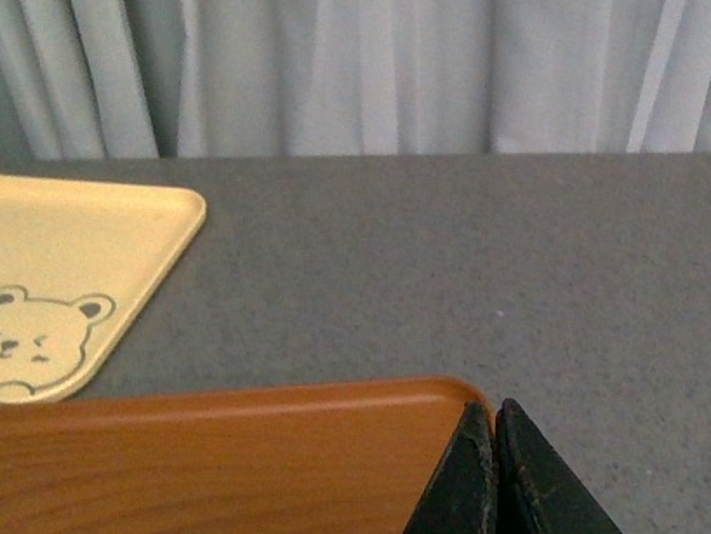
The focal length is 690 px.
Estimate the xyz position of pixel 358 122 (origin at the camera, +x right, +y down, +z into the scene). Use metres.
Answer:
(0.004, -0.125, 0.603)

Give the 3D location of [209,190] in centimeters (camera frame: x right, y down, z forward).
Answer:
(-12.1, -6.4, 59.8)

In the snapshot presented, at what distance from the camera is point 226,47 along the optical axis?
58.3 cm

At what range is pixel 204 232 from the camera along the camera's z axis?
54.4 centimetres

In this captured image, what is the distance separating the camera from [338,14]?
537 mm

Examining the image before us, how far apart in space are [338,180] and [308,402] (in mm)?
261

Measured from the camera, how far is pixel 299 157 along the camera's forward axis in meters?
0.64

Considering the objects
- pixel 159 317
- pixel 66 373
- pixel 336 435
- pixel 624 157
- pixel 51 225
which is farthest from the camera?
pixel 624 157

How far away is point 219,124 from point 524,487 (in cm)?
58.5

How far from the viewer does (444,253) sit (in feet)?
1.64

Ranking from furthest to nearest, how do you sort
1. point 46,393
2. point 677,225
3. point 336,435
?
point 677,225 > point 46,393 > point 336,435

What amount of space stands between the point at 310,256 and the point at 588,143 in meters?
0.27

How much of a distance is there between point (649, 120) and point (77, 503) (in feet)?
1.64

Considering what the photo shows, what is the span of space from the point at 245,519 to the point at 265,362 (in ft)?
0.36

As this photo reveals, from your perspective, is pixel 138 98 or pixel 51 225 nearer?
pixel 51 225

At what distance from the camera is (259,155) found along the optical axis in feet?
2.11

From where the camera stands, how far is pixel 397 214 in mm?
548

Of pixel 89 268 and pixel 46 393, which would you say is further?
pixel 89 268

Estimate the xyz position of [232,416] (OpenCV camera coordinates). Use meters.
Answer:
(-0.066, 0.081, 0.385)

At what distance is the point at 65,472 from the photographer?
0.36 metres

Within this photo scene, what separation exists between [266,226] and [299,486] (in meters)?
0.25

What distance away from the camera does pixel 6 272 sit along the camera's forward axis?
0.51 m

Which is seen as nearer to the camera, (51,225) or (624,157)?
(51,225)
